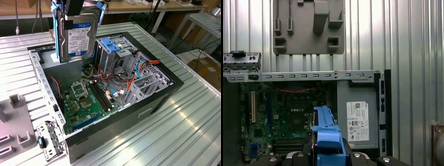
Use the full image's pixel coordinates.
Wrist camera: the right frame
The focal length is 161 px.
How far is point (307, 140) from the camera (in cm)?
14.1
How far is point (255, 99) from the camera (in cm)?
44.2
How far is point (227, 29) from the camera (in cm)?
46.4
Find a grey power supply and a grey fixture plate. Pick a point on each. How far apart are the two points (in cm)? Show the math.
Grey power supply: at (363, 93), depth ≈ 31.4 cm
Grey fixture plate: at (307, 23), depth ≈ 46.1 cm
Offset in the image plane ≈ 22.3 cm
Depth offset = 46.1 - 31.4 = 14.7 cm
Straight-line distance = √(offset in the image plane² + depth offset²) = √(22.3² + 14.7²) = 26.7 cm
